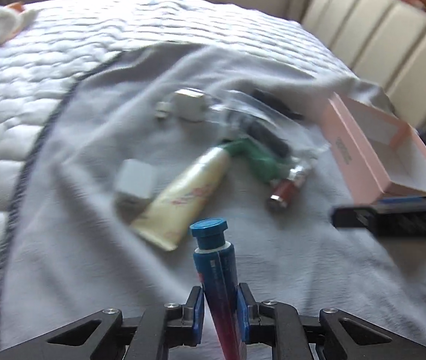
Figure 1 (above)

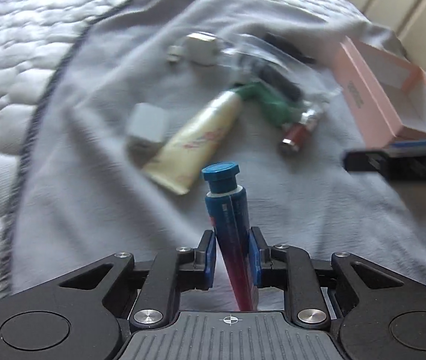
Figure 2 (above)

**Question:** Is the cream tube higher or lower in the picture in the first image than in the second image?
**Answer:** lower

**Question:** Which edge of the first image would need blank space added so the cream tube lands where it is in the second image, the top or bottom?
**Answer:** bottom

